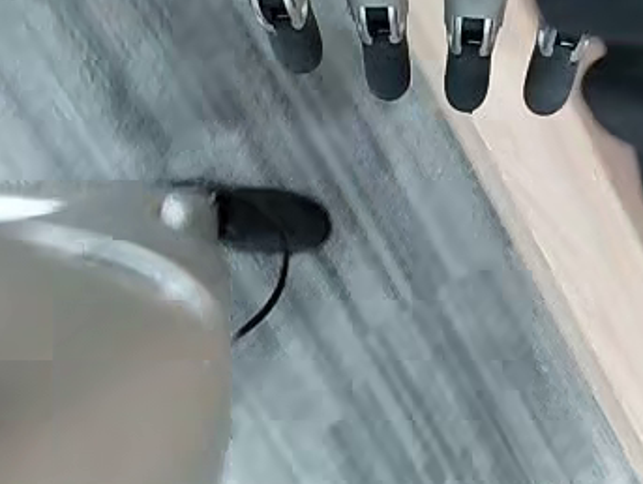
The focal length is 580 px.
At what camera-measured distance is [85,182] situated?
1.908ft

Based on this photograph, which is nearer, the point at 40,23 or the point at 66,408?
the point at 66,408

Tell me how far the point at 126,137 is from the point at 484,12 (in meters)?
0.490

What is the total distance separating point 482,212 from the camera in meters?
0.607

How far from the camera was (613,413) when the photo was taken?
0.602 m

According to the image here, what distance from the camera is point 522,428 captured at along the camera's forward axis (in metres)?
0.630

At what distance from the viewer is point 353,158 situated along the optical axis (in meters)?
0.604

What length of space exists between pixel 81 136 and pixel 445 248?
0.361 meters

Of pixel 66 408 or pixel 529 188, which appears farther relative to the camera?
pixel 529 188

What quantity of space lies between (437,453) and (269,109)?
1.324 ft

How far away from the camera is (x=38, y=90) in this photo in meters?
0.579

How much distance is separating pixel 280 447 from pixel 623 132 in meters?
0.599

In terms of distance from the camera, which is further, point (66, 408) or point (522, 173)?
point (522, 173)

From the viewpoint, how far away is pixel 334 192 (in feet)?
1.983

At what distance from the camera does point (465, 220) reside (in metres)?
0.609

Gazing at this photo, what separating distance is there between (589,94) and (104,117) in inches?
22.68

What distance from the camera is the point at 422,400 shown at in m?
0.623

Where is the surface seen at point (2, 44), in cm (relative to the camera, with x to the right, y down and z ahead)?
(-27.5, -17.5, 57.7)

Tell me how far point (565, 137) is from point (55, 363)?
0.491 metres

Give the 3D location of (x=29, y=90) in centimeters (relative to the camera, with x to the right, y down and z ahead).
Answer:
(-25.5, -13.5, 57.9)

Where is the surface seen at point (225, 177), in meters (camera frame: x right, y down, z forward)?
(-0.090, -0.063, 0.596)
